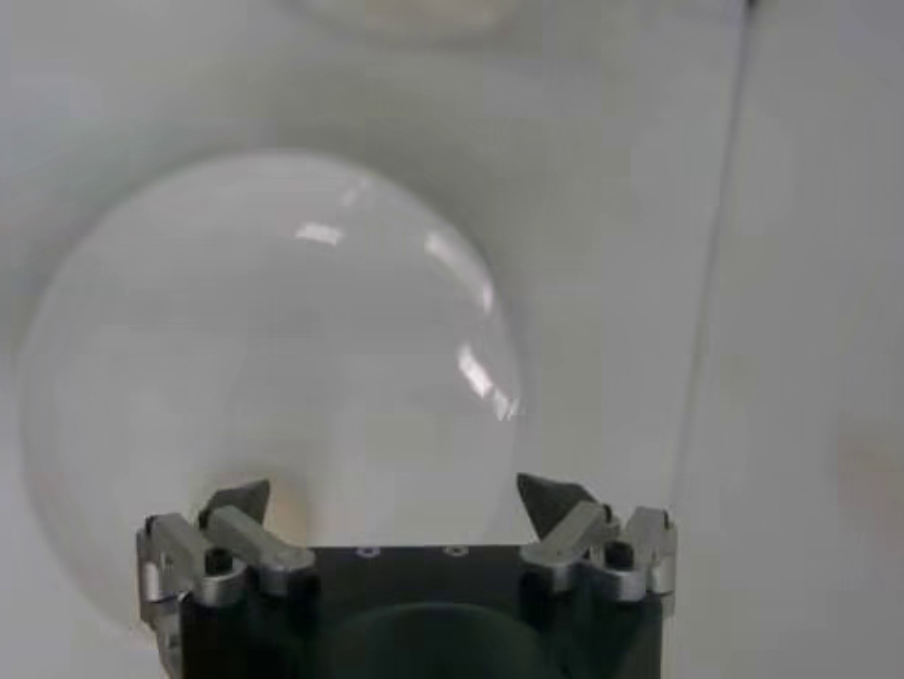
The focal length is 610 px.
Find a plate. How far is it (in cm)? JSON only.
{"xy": [272, 349], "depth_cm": 38.4}
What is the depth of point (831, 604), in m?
0.400
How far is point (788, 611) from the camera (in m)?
0.423
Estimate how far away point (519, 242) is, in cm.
44.0
